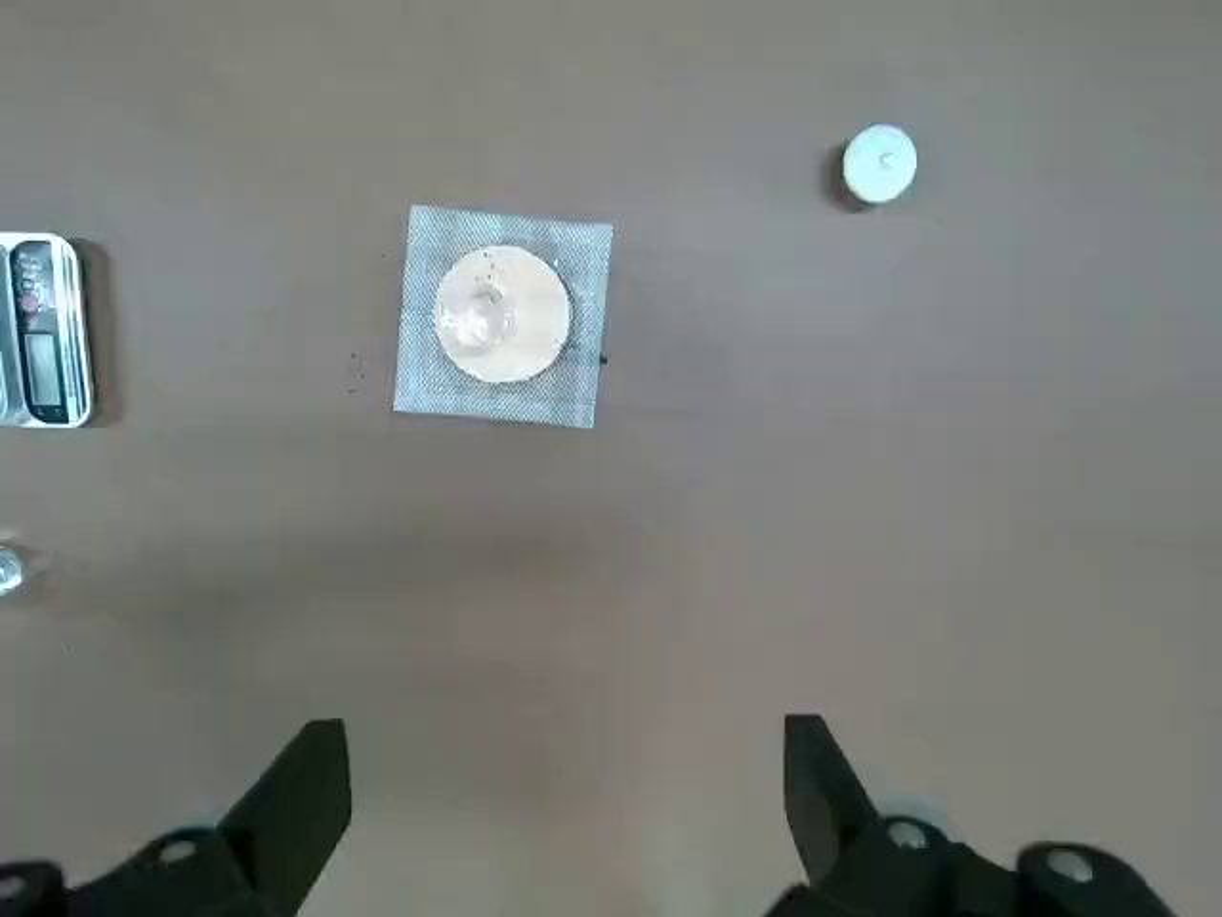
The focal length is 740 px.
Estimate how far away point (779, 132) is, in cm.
55.4
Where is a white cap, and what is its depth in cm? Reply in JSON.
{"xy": [881, 157], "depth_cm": 51.9}
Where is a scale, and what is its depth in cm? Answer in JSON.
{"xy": [44, 348], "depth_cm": 57.0}
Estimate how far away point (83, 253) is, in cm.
58.0
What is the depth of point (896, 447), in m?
0.591
